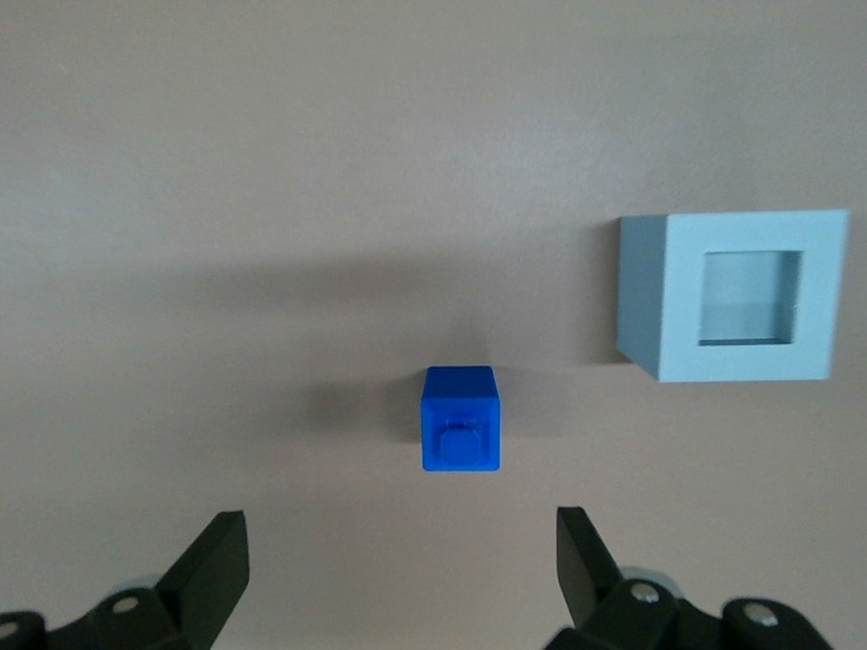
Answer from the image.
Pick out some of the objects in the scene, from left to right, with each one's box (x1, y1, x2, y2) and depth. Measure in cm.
- blue block: [421, 367, 500, 471], 29.5 cm
- blue block: [618, 210, 848, 382], 28.0 cm

